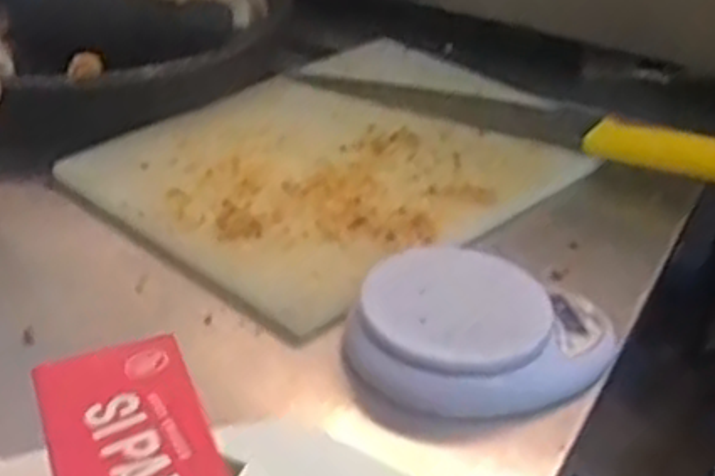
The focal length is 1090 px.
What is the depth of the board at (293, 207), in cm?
79.3
